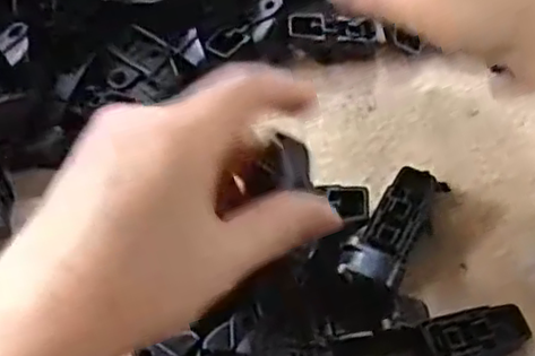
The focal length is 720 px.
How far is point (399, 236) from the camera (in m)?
0.316
